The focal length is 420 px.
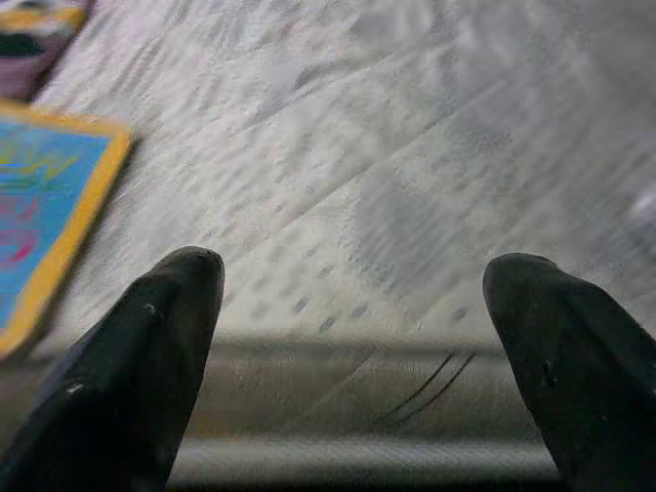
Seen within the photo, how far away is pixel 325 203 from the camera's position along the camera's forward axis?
0.893 feet

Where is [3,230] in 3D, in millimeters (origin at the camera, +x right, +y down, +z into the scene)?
(-189, -11, 238)

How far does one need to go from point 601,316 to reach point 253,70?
370 mm

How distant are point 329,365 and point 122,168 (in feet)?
0.670

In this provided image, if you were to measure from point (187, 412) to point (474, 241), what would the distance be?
211 mm

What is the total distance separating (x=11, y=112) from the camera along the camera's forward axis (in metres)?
0.294

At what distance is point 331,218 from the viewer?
264 millimetres

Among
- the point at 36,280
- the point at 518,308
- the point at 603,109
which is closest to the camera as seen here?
the point at 518,308

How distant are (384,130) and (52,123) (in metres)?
0.243

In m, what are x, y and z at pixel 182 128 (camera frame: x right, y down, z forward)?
(-0.115, -0.094, 0.321)

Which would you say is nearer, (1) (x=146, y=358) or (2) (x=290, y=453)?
(1) (x=146, y=358)

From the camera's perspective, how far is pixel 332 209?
26.9 cm

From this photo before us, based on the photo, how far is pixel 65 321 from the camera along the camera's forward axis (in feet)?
0.723

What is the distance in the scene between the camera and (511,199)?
277 mm

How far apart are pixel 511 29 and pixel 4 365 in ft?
1.667

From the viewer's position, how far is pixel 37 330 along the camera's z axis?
21.2 cm

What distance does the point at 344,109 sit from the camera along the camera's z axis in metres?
0.336

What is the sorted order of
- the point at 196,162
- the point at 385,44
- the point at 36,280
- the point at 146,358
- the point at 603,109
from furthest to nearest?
the point at 385,44 > the point at 603,109 > the point at 196,162 > the point at 36,280 > the point at 146,358

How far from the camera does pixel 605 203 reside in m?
0.277

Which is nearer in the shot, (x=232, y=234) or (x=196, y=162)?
(x=232, y=234)

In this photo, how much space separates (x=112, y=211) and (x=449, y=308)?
0.715 ft

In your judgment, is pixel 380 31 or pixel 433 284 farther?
pixel 380 31

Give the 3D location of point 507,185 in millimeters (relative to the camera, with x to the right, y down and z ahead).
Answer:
(121, -44, 285)
